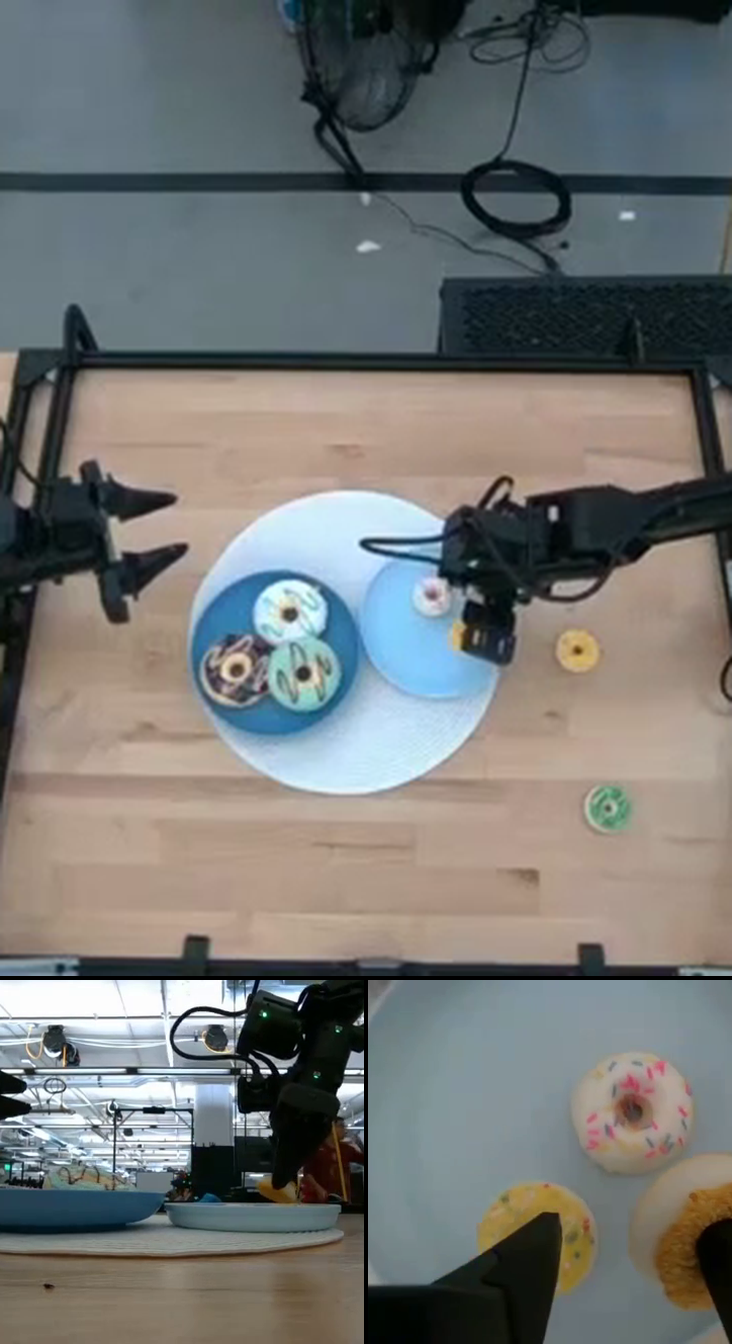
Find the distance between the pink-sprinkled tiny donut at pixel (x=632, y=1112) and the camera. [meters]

0.127

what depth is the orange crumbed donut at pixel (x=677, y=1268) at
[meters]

0.093

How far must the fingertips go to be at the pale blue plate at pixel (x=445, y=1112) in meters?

0.095

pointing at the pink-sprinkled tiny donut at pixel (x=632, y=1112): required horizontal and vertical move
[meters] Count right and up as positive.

(0.003, 0.030)

